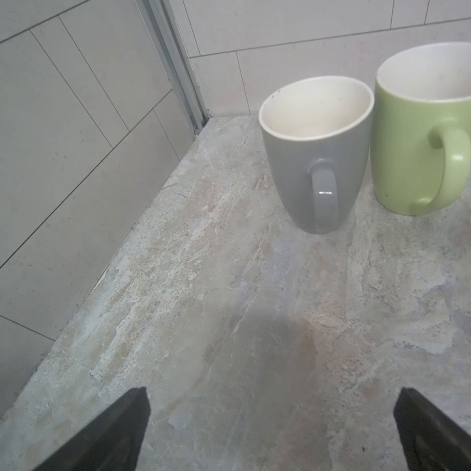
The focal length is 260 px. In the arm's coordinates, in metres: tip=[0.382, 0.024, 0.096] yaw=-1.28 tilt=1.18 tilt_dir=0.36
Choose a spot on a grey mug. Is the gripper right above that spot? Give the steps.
Grey mug: pixel (315, 163)
Where the gripper would land: (299, 432)
Gap right in the image ≈ 0.030 m
Gap up in the image ≈ 0.127 m
Image right, in the arm's axes = (cos(yaw), sin(yaw)) = (cos(-1.28), sin(-1.28)) = (0.287, -0.958)
Image up, in the arm's axes = (-sin(yaw), cos(yaw)) = (0.958, 0.287)
Move = gap right * image right + gap up * image up = 0.030 * (0.287, -0.958) + 0.127 * (0.958, 0.287) = (0.130, 0.008) m
Target = tip + move = (0.382, 0.024) + (0.130, 0.008) = (0.512, 0.032) m
Distance to move = sqrt(0.130^2 + 0.008^2) = 0.130 m
Lined up (within 0.02 m)? 0.130 >= 0.02, so no
